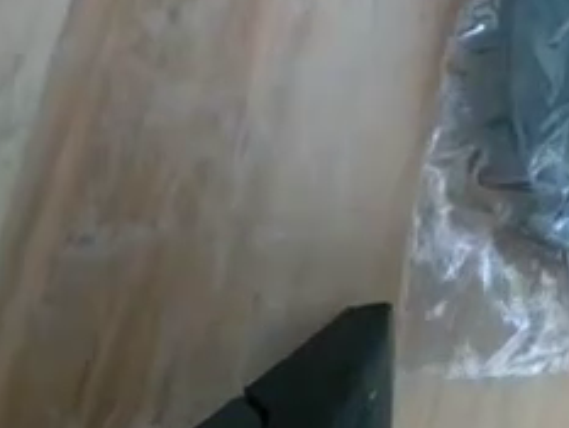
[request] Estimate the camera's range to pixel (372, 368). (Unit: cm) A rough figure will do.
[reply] 9 cm
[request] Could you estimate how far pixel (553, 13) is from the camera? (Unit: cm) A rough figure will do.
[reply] 12 cm
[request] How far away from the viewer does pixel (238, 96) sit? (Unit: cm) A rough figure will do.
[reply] 11 cm
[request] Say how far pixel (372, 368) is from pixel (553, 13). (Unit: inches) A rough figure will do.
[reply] 3 in
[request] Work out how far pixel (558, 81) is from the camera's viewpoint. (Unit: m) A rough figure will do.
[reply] 0.12 m
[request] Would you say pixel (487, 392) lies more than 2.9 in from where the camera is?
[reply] Yep
